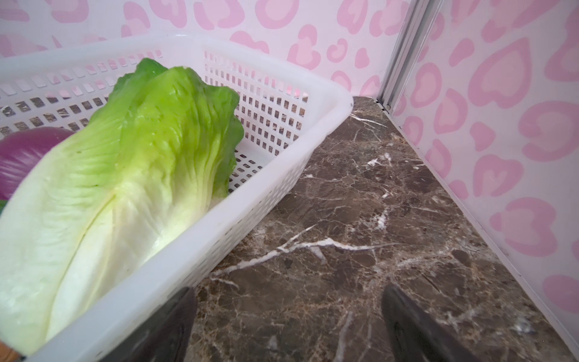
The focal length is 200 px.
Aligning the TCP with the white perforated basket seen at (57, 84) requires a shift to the left.
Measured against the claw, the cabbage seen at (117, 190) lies left.
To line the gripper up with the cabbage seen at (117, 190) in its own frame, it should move 8.9 cm left and 3.5 cm up.
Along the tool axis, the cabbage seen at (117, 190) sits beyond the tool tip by 3.3 cm.
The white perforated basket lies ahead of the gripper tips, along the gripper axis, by 16.1 cm.
